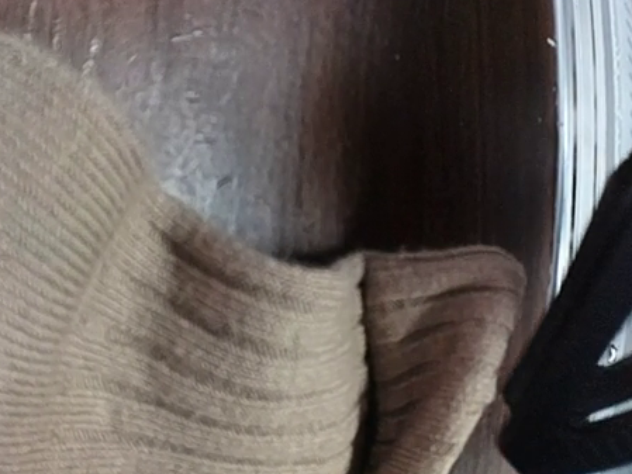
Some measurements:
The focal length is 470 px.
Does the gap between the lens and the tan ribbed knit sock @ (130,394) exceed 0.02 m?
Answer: yes
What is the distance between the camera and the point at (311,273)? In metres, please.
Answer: about 0.070 m
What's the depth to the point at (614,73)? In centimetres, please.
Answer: about 19.3 cm
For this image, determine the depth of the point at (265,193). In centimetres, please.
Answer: about 7.2 cm
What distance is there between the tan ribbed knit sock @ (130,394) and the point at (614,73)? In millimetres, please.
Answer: about 242 mm
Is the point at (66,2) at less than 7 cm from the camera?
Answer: yes
